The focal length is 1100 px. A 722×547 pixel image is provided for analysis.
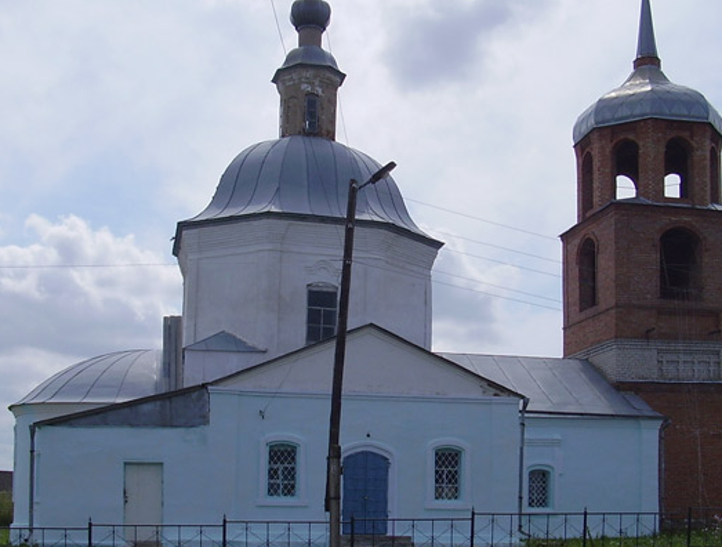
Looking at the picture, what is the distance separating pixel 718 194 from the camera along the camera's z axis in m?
26.7

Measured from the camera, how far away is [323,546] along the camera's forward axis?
20084 mm

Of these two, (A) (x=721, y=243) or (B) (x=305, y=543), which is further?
(A) (x=721, y=243)

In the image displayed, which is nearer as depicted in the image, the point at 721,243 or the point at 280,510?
the point at 280,510

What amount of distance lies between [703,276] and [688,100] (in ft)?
14.1

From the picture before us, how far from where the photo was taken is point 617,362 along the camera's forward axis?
2545 centimetres

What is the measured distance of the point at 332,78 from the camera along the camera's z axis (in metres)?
27.5

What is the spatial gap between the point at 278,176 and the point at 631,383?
372 inches

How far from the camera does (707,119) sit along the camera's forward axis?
85.8 ft

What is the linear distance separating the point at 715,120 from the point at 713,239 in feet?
9.67

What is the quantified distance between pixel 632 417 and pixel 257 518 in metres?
8.93

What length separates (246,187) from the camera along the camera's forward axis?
25.3 m

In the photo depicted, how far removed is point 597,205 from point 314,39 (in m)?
8.34

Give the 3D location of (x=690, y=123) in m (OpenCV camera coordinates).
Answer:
(7.97, -3.62, 26.15)

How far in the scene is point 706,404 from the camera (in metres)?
25.3

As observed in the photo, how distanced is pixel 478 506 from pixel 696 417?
22.6 feet

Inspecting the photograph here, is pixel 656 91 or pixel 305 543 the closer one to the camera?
pixel 305 543

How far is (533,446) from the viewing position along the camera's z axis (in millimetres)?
23575

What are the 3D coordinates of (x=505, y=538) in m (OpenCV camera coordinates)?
(2.78, 5.06, 21.01)

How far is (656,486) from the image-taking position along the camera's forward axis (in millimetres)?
24013

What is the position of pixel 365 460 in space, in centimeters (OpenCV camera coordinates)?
(8, 357, 2101)
